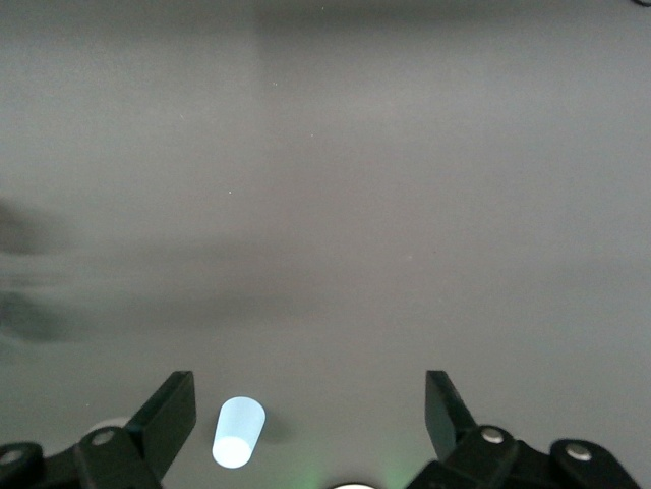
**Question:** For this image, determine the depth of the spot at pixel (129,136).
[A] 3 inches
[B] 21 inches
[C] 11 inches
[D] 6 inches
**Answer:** B

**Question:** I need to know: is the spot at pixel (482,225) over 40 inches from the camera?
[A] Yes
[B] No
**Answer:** B

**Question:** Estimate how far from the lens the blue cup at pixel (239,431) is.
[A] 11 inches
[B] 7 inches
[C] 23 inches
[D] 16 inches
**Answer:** C

